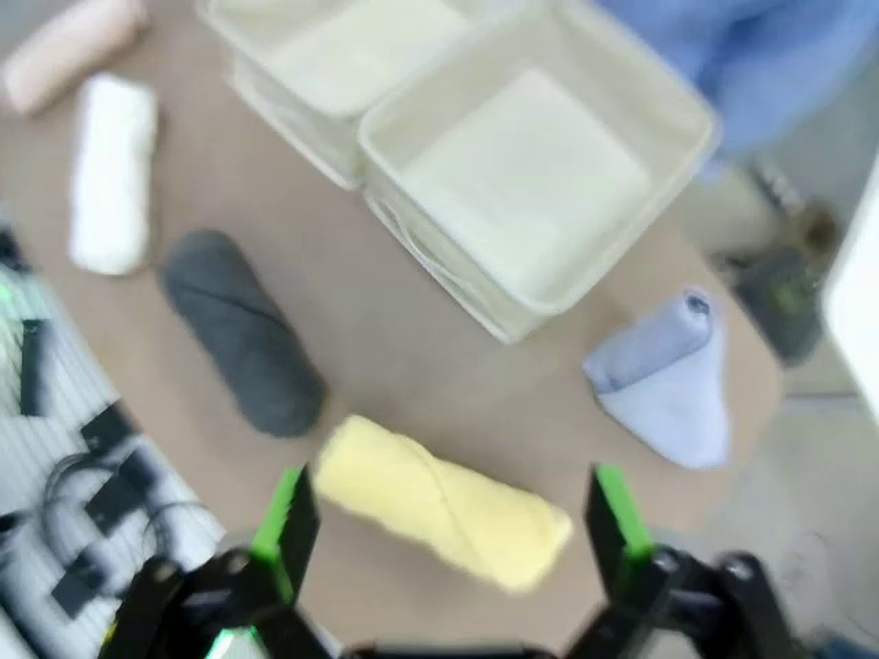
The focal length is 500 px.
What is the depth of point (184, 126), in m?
0.491
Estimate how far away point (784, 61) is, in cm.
41.5
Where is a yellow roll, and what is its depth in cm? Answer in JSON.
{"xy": [441, 503], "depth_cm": 40.3}
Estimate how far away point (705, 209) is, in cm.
157.6
